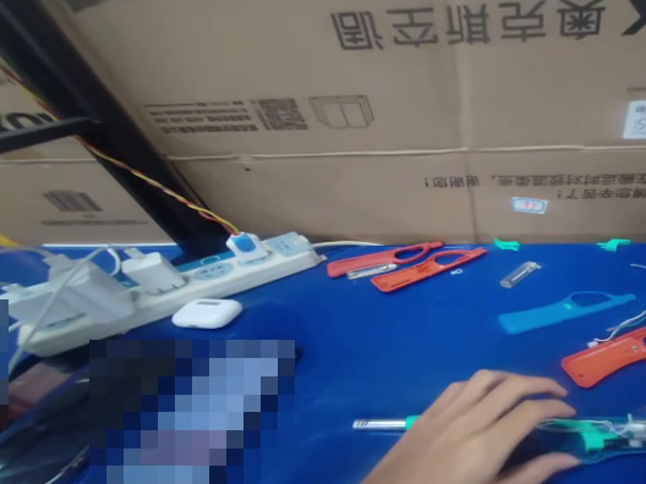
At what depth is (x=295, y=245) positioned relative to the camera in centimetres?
56.3

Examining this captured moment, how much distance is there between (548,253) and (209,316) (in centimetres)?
38.8

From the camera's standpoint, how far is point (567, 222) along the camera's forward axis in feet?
1.41

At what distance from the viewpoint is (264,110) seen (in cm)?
48.0

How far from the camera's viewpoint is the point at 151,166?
59.5 centimetres

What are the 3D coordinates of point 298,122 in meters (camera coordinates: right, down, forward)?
(-0.017, -0.166, 0.476)

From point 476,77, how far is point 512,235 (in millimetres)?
247

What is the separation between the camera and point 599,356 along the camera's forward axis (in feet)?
0.91

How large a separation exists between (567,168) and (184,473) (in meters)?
0.48

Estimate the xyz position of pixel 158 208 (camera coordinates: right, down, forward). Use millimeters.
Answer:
(-183, -54, 636)

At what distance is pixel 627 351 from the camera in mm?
269

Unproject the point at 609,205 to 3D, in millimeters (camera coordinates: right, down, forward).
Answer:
(328, -65, 388)

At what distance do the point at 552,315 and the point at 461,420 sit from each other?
0.616 ft

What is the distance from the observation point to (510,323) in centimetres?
34.9

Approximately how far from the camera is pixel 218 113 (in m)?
0.51

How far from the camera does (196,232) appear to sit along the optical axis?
66.5 centimetres
